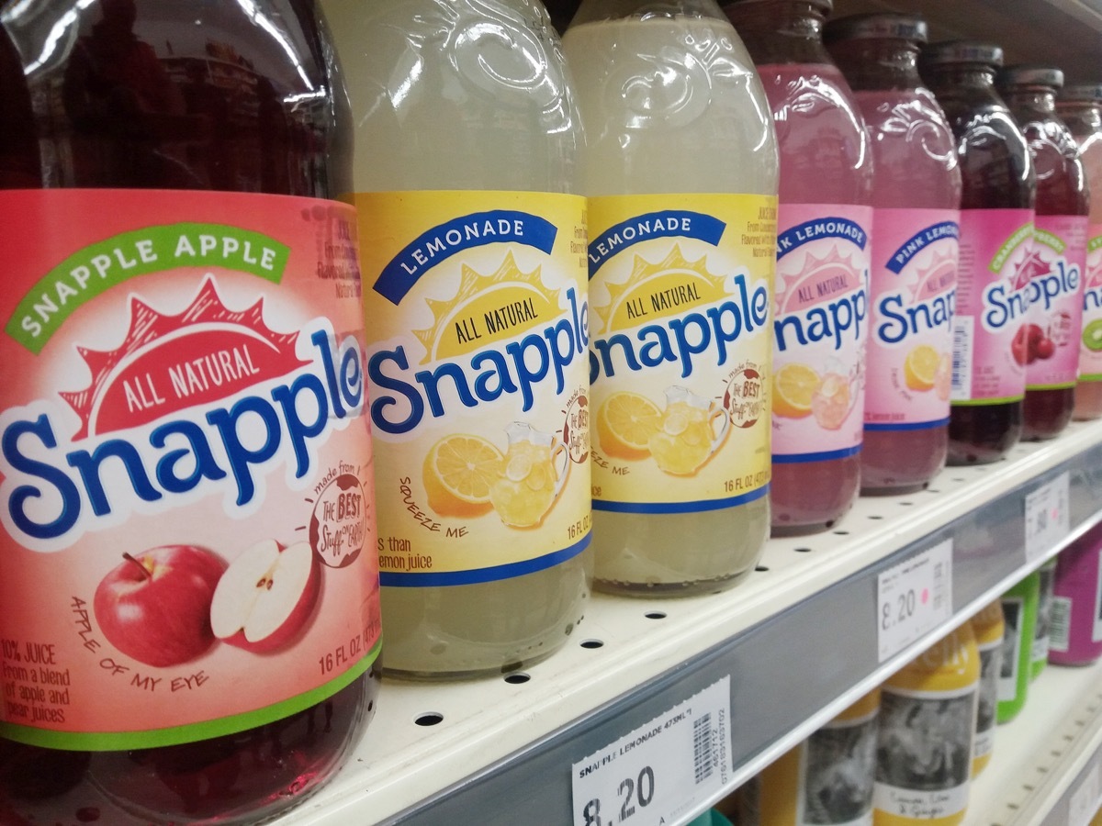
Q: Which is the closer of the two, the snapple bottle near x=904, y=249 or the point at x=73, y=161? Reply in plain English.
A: Should be the point at x=73, y=161.
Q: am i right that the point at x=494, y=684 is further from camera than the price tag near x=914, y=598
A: No
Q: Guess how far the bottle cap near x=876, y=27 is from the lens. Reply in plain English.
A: Close to 0.541 metres.
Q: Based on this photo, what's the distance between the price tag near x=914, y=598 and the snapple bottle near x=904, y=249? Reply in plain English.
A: approx 0.136 metres
